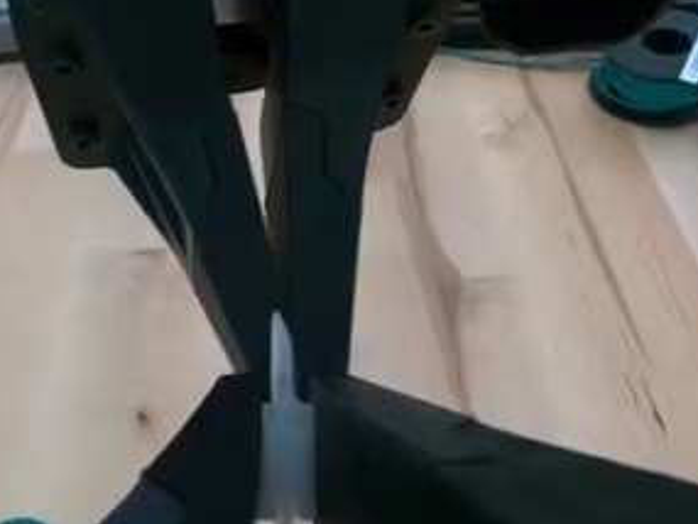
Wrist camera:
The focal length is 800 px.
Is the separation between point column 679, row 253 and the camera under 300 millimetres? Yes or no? No.
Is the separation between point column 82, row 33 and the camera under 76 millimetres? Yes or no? No.
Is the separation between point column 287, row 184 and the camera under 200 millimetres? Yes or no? Yes.
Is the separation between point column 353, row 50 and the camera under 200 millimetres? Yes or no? Yes.
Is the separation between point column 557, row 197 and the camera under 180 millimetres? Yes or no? No.
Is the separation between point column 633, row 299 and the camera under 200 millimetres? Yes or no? No.
